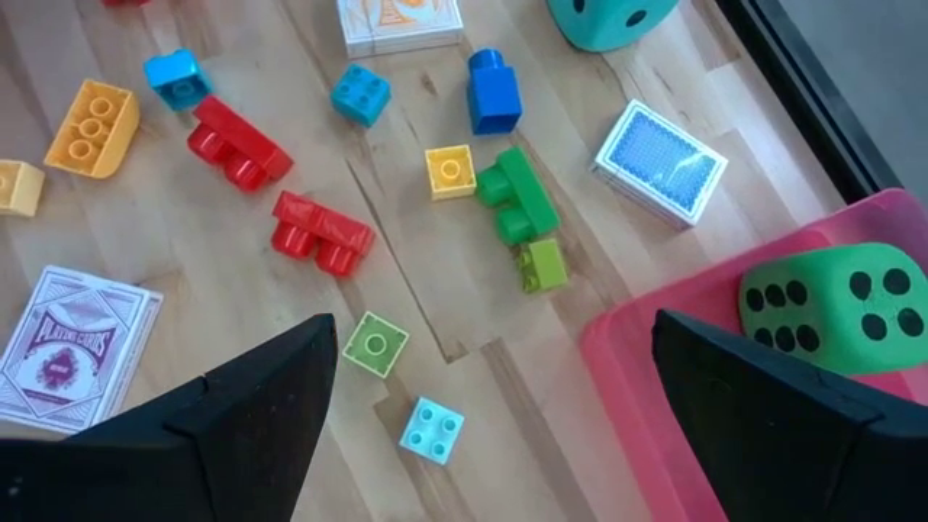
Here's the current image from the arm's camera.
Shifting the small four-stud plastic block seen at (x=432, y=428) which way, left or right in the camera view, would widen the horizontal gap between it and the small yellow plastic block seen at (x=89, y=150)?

right

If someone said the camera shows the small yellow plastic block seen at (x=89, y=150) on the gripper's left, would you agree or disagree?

agree

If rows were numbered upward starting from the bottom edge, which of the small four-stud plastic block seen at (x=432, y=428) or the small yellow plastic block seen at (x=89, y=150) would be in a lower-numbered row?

the small four-stud plastic block

